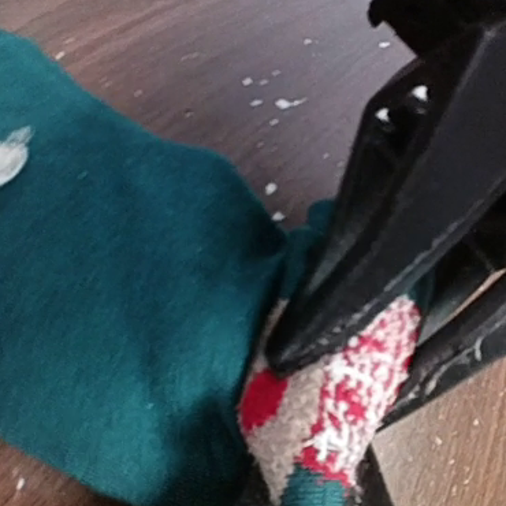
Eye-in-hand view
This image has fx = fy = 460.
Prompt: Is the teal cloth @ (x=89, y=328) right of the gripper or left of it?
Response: Left.

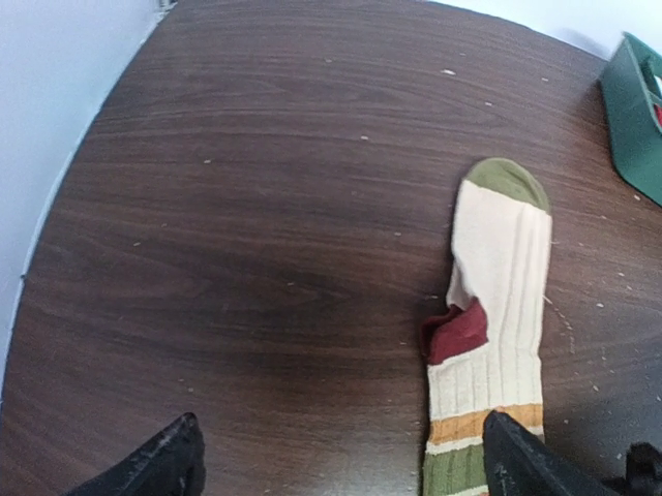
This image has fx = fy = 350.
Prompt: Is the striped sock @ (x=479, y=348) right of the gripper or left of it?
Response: Right.

